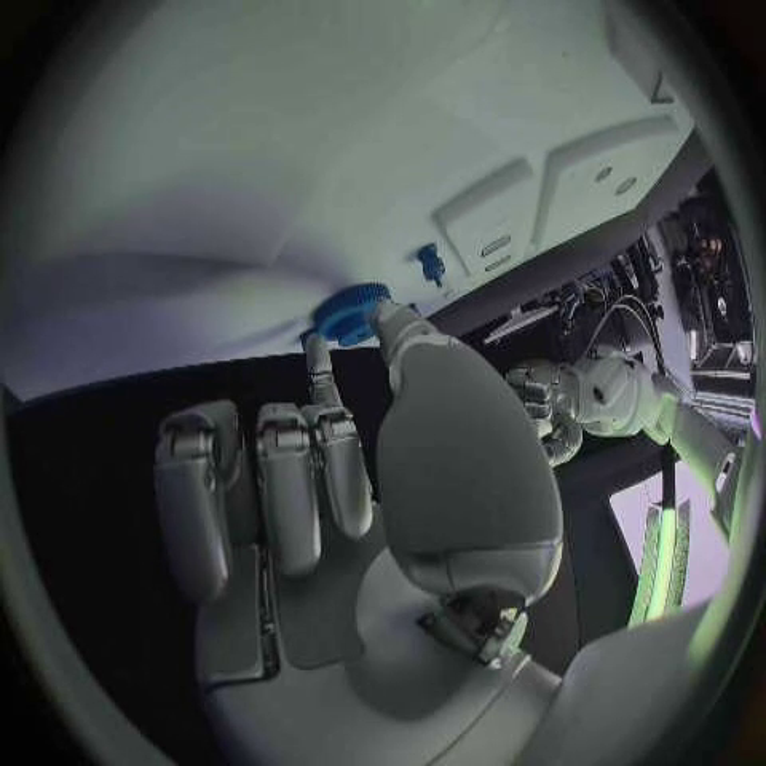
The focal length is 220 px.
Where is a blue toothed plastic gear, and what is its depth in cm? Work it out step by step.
Pixel: (343, 318)
Opposite edges: (335, 339), (362, 285)
Size in pixels = √((362 - 335)² + (339 - 285)²) = 60 px
Actual size ≈ 3.9 cm
Depth = focal length · actual size / size in pixels = 220 · 3.9 / 60 = 14.3 cm
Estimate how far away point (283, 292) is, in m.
0.107
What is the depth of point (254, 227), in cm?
5.9
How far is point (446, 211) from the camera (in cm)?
9.1
